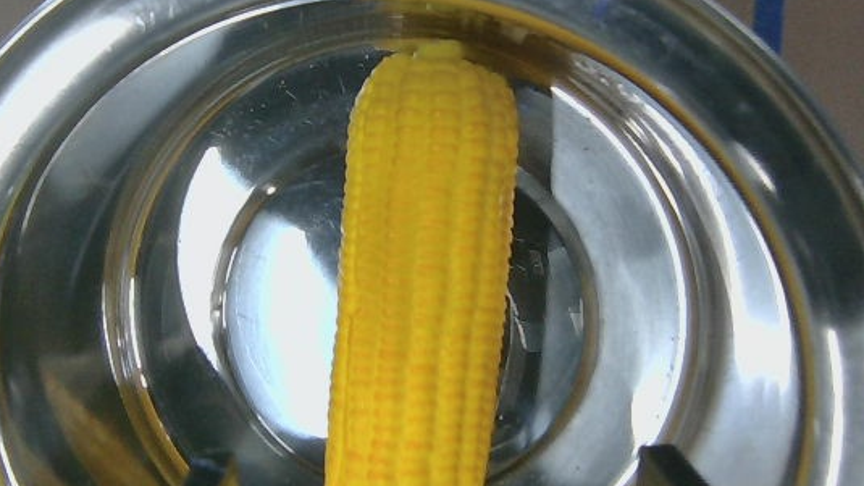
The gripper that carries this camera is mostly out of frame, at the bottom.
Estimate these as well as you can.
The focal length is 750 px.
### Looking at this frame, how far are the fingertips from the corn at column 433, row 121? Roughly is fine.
Around 8 cm, I'd say.

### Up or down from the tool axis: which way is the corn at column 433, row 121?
The gripper should go up.

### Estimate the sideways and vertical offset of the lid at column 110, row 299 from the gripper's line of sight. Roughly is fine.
It needs 10 cm left and 2 cm up.

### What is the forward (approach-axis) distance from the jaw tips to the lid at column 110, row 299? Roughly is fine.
Estimated 9 cm.

